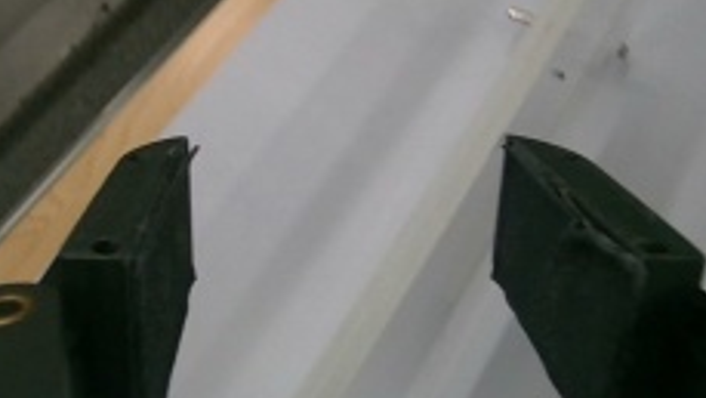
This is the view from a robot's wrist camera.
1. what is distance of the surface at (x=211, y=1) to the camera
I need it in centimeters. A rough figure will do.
Approximately 146 cm
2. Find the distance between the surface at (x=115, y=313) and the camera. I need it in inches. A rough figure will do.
Approximately 3 in
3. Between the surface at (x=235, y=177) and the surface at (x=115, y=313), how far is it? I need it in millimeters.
Approximately 339 mm
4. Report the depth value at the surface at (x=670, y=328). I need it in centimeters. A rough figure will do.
Approximately 8 cm
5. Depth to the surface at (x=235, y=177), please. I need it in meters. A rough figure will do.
Approximately 0.41 m
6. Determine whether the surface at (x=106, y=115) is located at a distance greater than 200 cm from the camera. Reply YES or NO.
NO
